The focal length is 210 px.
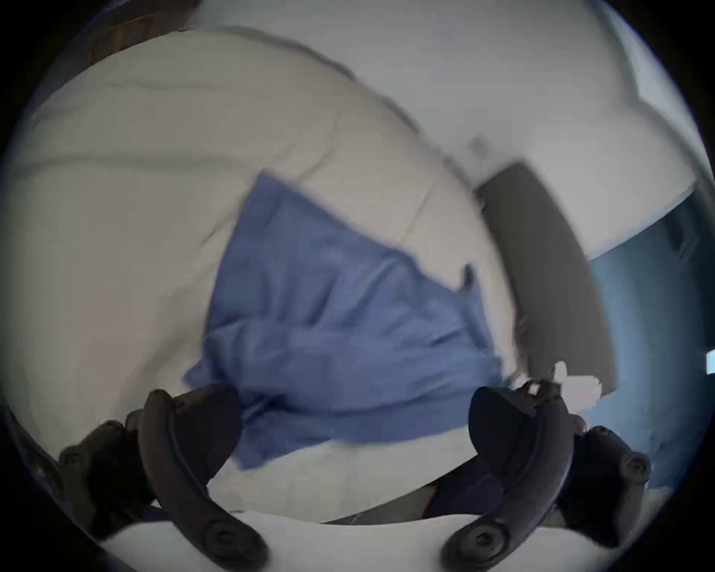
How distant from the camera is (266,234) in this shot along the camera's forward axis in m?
0.21

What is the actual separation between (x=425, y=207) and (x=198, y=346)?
62.3 cm

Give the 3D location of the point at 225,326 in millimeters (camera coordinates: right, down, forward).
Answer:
(-113, 34, 156)

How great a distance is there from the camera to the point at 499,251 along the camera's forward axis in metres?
1.07

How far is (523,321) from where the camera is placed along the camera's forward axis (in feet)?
2.77

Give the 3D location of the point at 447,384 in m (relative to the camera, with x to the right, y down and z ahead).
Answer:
(0.158, 0.173, 0.328)

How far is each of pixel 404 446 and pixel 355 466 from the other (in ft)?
0.29

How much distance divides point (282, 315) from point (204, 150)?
23.1cm

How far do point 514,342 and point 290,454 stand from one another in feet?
3.51

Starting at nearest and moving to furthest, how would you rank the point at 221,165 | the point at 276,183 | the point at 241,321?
the point at 241,321
the point at 221,165
the point at 276,183

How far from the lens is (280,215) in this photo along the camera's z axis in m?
0.23

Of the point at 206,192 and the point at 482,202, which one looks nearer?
the point at 206,192

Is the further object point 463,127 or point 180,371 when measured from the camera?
point 463,127

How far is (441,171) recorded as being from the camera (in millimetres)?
1063

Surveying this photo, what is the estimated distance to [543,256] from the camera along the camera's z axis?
830 mm

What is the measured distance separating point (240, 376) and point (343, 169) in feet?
1.20

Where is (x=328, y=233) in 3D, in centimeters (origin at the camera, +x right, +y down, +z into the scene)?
(-3.9, -7.0, 27.1)

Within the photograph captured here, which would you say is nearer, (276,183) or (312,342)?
(312,342)

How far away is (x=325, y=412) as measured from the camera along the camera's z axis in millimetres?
188

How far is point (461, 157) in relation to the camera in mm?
1184

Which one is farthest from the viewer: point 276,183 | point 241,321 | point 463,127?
point 463,127

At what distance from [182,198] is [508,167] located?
1.77 meters

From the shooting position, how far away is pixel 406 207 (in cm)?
48.1
